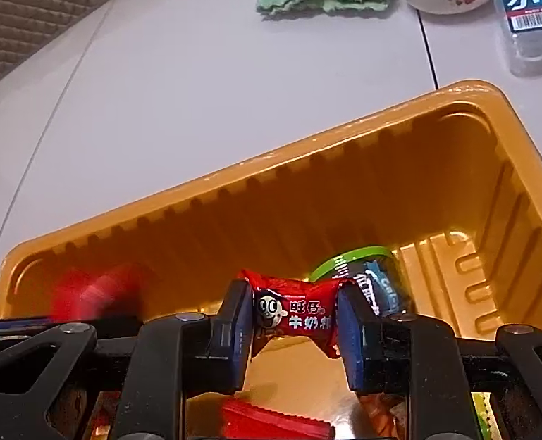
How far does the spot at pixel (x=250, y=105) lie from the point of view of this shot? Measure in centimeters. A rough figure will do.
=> roughly 37 cm
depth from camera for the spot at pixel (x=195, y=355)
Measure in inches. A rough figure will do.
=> roughly 4 in
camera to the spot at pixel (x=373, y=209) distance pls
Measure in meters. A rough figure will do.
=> roughly 0.24 m
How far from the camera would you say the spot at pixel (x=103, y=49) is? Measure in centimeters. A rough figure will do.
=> roughly 54 cm
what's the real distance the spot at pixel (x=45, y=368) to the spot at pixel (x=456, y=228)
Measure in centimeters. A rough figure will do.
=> roughly 21 cm
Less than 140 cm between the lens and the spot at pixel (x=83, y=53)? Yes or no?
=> yes
